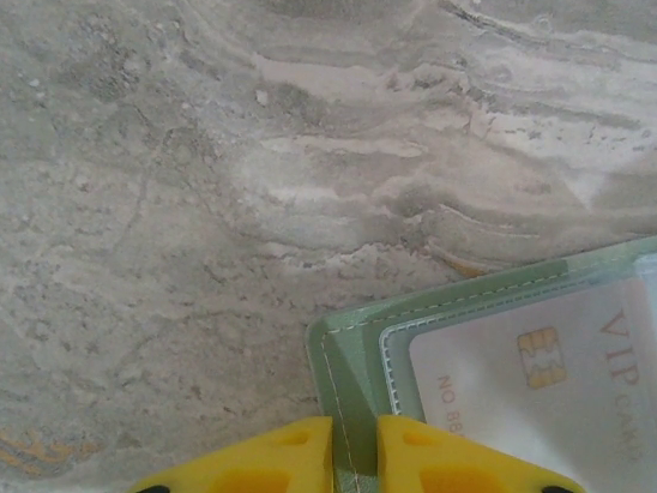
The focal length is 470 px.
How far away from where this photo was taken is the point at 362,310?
9.5 centimetres

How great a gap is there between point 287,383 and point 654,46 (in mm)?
117

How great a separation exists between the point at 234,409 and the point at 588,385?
0.076 metres

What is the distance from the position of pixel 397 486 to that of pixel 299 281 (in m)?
0.044

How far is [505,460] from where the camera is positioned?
6.8cm

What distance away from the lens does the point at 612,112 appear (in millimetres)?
109

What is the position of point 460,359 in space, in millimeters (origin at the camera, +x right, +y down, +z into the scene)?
(28, 24, 96)

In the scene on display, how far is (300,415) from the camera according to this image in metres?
0.093

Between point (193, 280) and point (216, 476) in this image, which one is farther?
point (193, 280)

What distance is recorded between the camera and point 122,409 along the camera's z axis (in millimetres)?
87

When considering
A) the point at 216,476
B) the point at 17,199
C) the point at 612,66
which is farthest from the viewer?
the point at 612,66

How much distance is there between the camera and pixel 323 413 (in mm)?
93

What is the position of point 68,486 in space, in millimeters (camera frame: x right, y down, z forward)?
(-47, 44, 85)

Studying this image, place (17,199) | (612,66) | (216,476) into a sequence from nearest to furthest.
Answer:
(216,476)
(17,199)
(612,66)

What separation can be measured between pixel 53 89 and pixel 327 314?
0.066 metres

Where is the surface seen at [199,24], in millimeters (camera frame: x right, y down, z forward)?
(-25, -44, 94)

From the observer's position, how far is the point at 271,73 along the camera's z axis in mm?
96

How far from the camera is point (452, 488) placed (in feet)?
0.224

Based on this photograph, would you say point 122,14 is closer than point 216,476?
No

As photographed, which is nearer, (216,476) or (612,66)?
(216,476)

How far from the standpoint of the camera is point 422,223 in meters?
0.099
